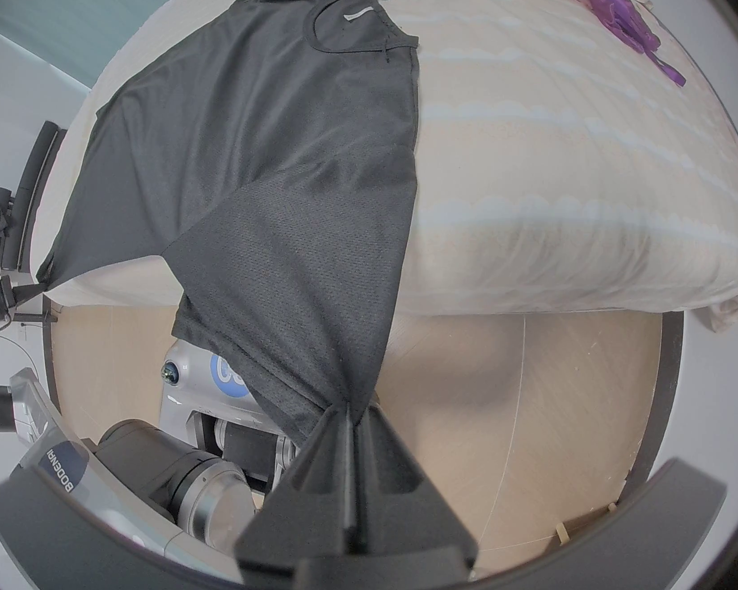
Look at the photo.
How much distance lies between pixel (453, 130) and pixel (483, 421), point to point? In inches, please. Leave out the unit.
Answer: 24.1
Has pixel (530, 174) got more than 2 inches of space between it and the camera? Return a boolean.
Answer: true
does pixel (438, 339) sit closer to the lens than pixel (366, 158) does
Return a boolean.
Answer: false
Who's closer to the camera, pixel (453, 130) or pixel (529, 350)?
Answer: pixel (453, 130)
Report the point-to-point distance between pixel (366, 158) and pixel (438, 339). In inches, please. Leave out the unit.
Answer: 19.0
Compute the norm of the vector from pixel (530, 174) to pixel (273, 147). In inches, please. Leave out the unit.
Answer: 7.2
